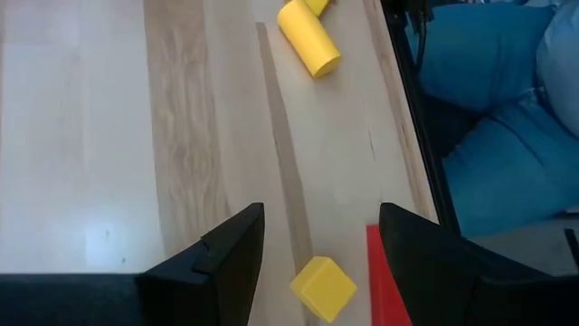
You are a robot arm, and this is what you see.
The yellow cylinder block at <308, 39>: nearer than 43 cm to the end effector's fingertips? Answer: Yes.
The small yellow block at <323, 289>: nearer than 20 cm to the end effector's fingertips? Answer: Yes.
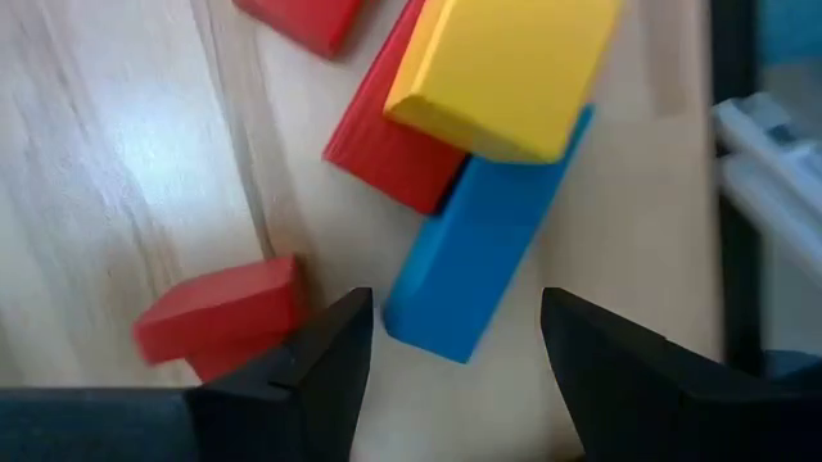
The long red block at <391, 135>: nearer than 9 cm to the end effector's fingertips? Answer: Yes.
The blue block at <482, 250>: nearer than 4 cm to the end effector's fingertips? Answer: Yes.
